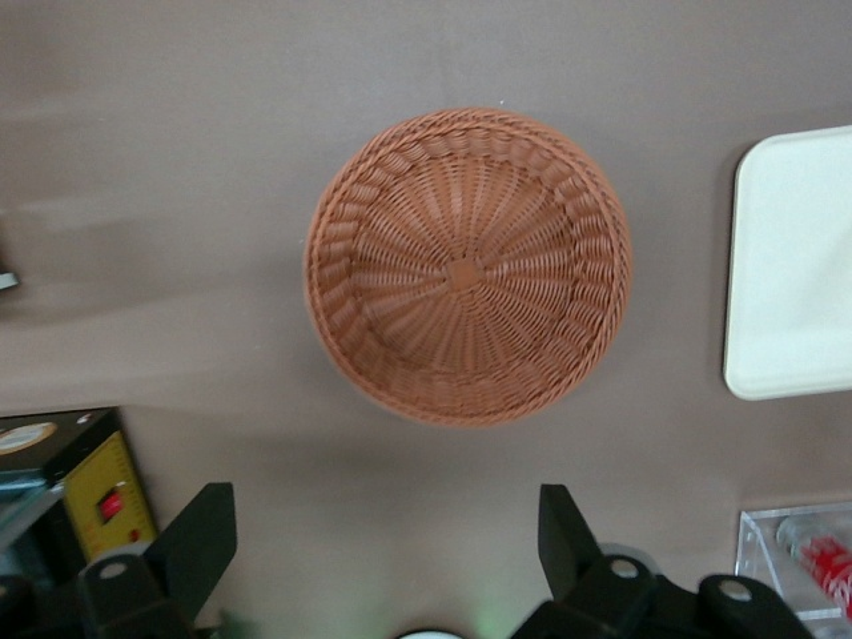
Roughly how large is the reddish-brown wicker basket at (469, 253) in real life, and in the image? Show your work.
Physical size ≈ 28.7 cm
Edges: (306, 266), (630, 266)
Apparent size = 630 - 306 = 324 px
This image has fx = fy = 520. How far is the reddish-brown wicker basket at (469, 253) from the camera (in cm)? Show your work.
Distance = focal length * physical size / apparent size = 520 * 28.7 / 324 = 46.1 cm
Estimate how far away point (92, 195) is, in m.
0.496
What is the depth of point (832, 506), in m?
0.604
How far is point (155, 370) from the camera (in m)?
0.556
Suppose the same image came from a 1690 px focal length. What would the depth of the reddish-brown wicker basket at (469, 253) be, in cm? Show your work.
Distance = focal length * physical size / apparent size = 1690 * 28.7 / 324 = 149.7 cm
